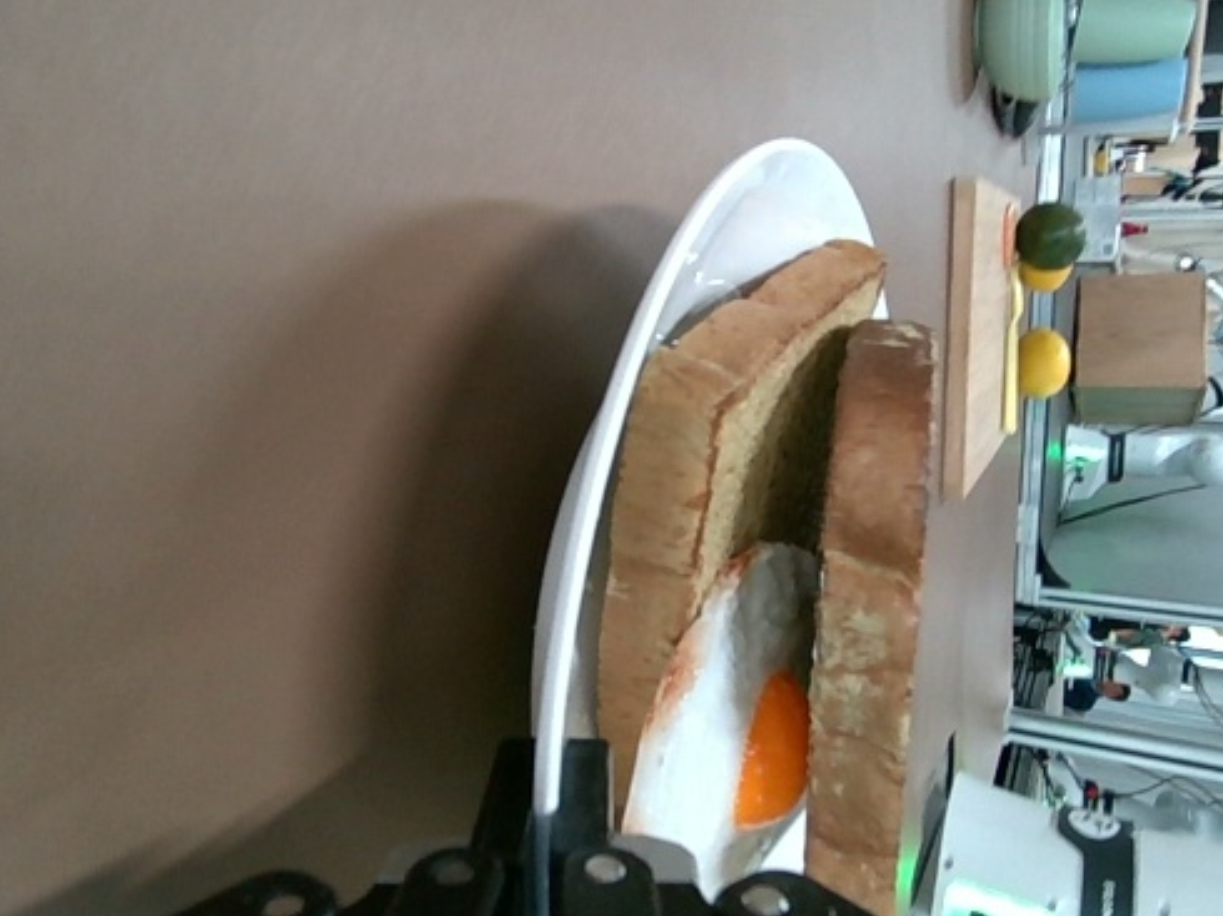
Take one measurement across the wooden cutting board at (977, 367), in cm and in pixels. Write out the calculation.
Physical size: about 24.1 cm
Endpoints: (973, 488), (985, 179)
Apparent size = sqrt((985 - 973)^2 + (488 - 179)^2) = 309 px
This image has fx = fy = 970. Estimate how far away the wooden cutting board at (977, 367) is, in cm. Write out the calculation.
Distance = focal length * physical size / apparent size = 970 * 24.1 / 309 = 75.7 cm
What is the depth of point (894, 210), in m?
0.518
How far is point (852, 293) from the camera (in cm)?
21.0
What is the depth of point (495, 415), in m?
0.192
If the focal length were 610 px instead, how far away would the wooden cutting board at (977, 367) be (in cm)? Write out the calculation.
Distance = focal length * physical size / apparent size = 610 * 24.1 / 309 = 47.6 cm
